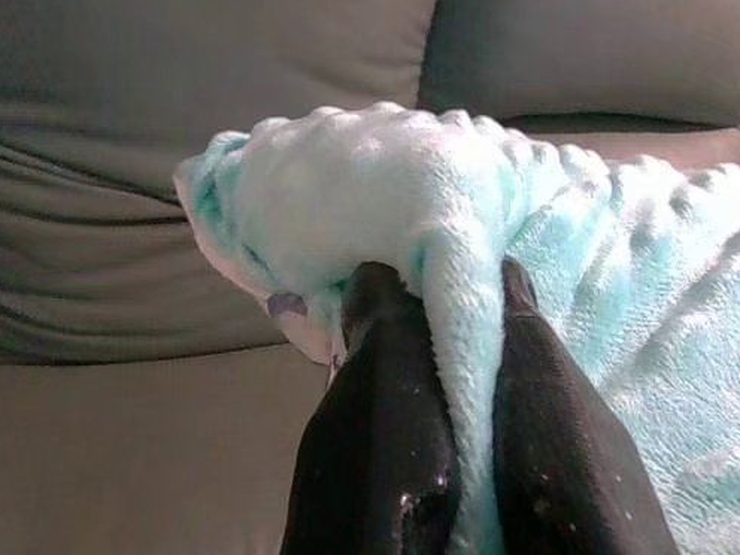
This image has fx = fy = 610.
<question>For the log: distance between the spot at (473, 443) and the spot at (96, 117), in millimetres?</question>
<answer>535</answer>
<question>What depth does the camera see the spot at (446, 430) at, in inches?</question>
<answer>2.4</answer>
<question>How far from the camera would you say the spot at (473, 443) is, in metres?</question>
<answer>0.062</answer>
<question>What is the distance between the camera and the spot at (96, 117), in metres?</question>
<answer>0.516</answer>
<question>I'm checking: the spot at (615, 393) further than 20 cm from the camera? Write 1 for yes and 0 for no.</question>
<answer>0</answer>
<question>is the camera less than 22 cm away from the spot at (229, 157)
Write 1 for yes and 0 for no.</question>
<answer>1</answer>
